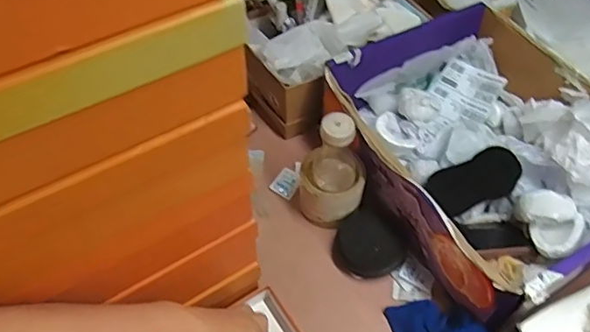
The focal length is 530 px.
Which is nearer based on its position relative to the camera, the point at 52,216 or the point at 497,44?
the point at 52,216

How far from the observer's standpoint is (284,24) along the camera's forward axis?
85.3 centimetres

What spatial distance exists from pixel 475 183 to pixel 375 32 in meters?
0.273

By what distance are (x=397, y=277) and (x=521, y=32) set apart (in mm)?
427

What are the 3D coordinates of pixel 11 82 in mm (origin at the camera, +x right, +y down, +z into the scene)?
(-152, -45, 296)

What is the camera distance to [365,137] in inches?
26.78

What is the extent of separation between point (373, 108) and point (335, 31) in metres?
0.136

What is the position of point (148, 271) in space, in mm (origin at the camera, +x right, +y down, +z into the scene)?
(-138, 100, 514)

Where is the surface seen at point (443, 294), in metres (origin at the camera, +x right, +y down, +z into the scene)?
(0.201, 0.174, 0.715)

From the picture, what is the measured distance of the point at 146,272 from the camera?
1.689ft

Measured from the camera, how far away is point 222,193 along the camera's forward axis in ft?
1.610

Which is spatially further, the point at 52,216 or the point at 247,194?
the point at 247,194

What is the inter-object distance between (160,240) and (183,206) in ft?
0.144

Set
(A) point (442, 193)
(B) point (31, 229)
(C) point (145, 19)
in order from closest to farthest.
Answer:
(C) point (145, 19), (B) point (31, 229), (A) point (442, 193)

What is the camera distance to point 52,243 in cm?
39.5

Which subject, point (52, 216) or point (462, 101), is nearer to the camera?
point (52, 216)

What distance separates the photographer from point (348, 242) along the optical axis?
719 millimetres

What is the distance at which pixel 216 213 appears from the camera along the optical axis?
0.513 m

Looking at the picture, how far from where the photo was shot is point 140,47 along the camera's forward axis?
32.5cm

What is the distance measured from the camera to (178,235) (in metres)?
0.501

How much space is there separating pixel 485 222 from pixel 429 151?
132mm

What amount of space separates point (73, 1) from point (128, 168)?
135mm

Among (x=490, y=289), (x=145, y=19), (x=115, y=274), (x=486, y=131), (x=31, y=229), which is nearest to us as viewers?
(x=145, y=19)
